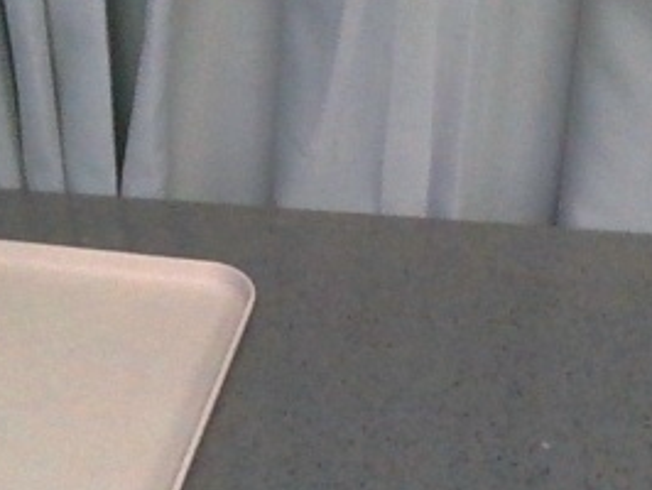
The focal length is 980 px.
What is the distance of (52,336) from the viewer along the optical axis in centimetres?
54.2

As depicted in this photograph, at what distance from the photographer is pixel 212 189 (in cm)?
69.3

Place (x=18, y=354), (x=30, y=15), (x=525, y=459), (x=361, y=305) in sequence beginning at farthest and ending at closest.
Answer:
(x=30, y=15)
(x=361, y=305)
(x=18, y=354)
(x=525, y=459)

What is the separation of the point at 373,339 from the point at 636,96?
0.711ft

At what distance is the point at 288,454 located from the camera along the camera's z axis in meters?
0.462

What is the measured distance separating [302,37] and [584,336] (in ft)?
0.803

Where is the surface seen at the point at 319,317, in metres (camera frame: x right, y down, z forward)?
(-0.004, 0.042, 0.566)

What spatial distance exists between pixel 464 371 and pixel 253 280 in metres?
0.149

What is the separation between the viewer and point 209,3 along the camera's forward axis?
62.1cm

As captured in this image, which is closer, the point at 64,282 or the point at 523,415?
the point at 523,415

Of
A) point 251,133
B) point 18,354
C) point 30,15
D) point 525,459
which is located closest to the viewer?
point 525,459

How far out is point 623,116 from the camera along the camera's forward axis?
0.603 m

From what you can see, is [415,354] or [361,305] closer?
[415,354]

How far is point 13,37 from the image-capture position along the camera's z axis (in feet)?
2.085

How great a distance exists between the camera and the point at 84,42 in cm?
62.9

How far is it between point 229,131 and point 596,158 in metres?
0.241

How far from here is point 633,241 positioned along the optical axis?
0.652 meters

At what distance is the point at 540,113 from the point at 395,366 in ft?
0.707

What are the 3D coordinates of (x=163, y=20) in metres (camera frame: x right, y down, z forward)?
(-0.103, -0.141, 0.617)

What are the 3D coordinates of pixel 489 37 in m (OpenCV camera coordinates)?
(0.099, -0.127, 0.611)

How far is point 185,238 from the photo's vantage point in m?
0.647

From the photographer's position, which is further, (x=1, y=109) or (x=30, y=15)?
(x=1, y=109)

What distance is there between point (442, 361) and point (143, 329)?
6.63 inches
